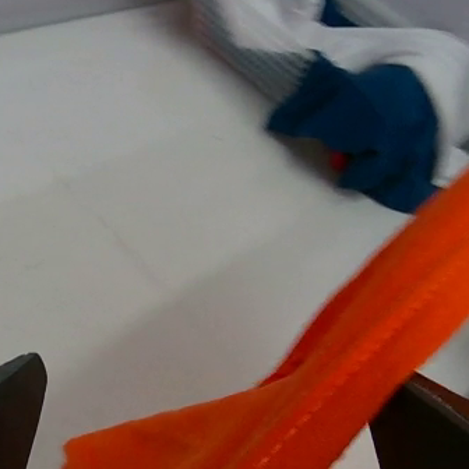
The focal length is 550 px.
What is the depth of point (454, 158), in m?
0.751
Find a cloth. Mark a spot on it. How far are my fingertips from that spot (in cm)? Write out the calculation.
Where the fingertips would meet: pixel (200, 366), depth ~ 14.9 cm
Cloth: pixel (376, 116), depth ~ 62.1 cm
Forward = object depth - fingertip depth = 62.1 - 14.9 = 47.2 cm
Right of the fingertips ~ 19.5 cm
Down from the fingertips ~ -23.0 cm
Total distance = sqrt(forward**2 + right**2 + down**2) = sqrt(47.2**2 + 19.5**2 + (-23.0)**2) = 56.0 cm
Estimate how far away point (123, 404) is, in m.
0.451
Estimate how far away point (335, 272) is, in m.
0.602
